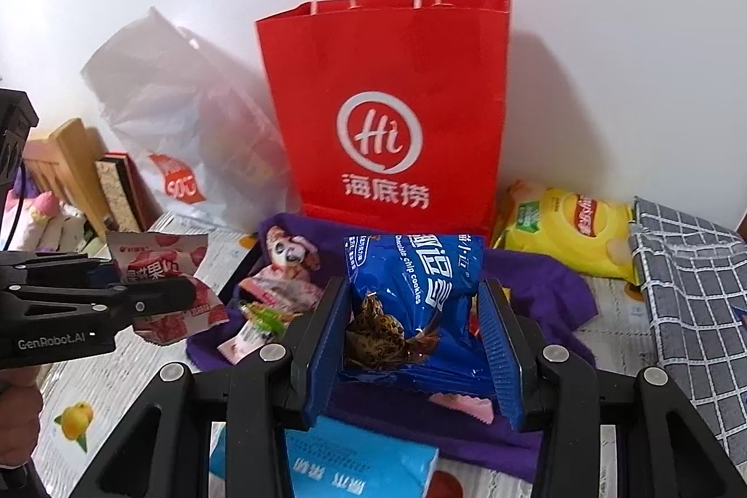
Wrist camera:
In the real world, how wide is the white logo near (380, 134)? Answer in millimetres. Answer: Roughly 85 millimetres
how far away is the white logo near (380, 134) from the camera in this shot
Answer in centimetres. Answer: Roughly 31.3 centimetres
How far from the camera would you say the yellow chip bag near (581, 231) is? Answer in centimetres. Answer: Roughly 36.1 centimetres
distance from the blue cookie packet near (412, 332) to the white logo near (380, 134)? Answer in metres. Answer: Roughly 0.236 metres
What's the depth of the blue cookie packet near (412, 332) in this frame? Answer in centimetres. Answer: Roughly 10.1 centimetres
